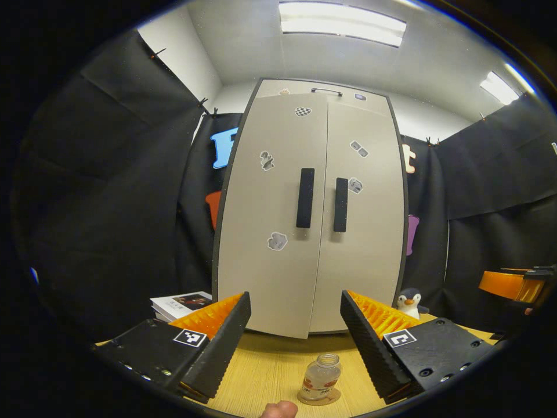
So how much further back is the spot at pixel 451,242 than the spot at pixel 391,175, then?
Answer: Estimated 31.3cm.
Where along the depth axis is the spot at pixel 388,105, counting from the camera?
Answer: Roughly 30.4cm.
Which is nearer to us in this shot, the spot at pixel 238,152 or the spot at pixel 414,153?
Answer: It looks like the spot at pixel 238,152 is nearer.
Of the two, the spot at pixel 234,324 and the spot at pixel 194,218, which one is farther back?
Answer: Probably the spot at pixel 194,218.
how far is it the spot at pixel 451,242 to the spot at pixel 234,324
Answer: About 99.1cm.
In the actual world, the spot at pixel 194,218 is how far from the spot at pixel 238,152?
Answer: Roughly 43.6cm.
